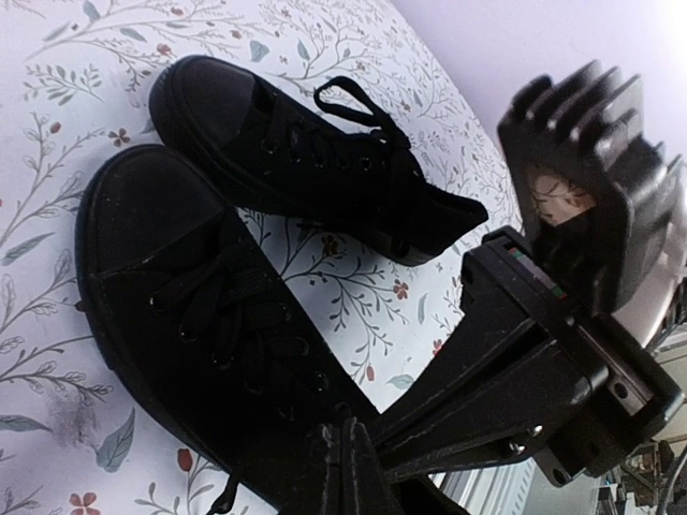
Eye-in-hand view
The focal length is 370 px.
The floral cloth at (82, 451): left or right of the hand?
left
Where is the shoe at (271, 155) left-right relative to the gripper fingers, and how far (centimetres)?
3.8 to the left
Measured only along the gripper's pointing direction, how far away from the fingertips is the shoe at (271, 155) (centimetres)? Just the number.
13.1
